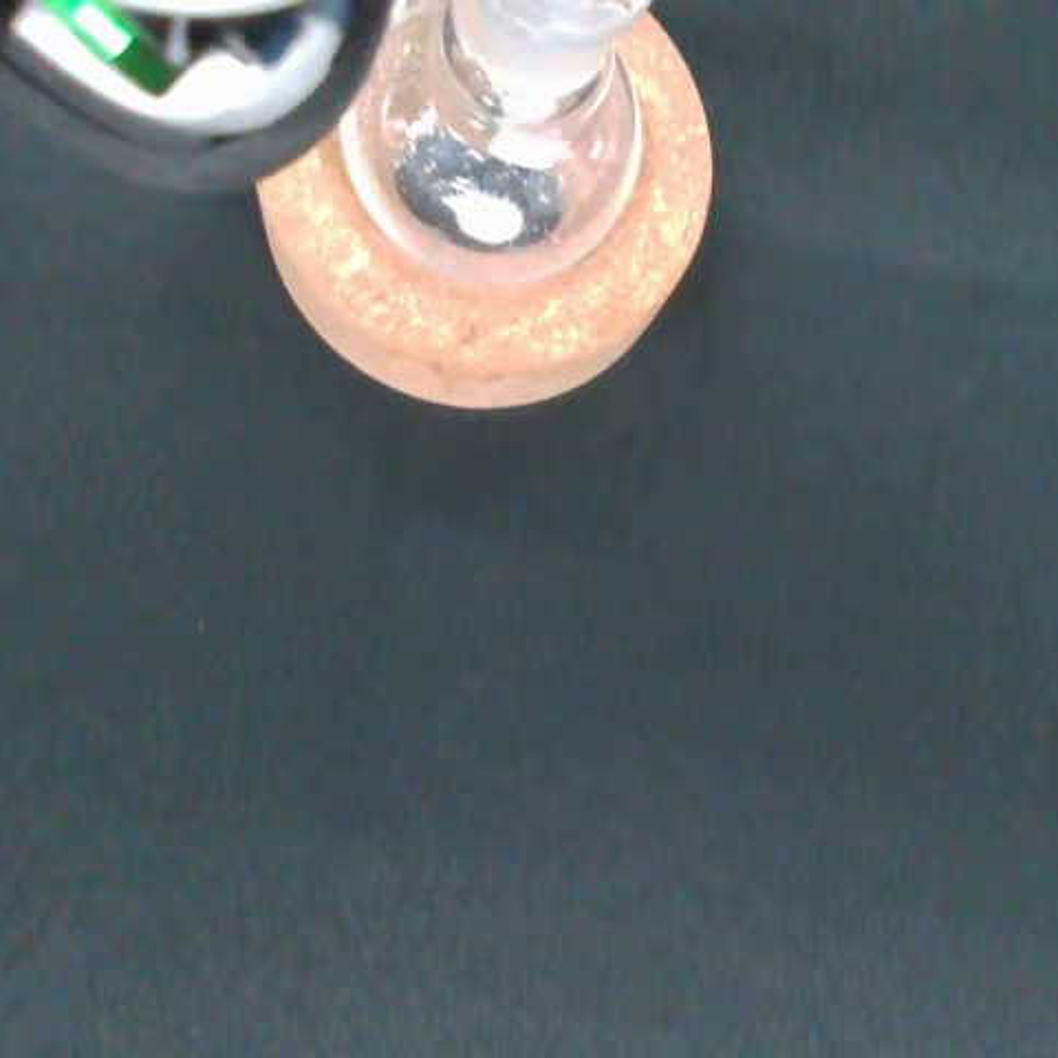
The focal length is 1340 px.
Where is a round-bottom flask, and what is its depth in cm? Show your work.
Position in the image: (492, 126)
Edge pixels: (342, 142), (640, 142)
Apparent size = 640 − 342 = 298 px
Physical size ≈ 4.9 cm
Depth = focal length × physical size ÷ apparent size = 1340 × 4.9 ÷ 298 = 22.0 cm
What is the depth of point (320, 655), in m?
0.240
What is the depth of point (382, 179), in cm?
22.1
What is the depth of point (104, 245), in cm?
24.3
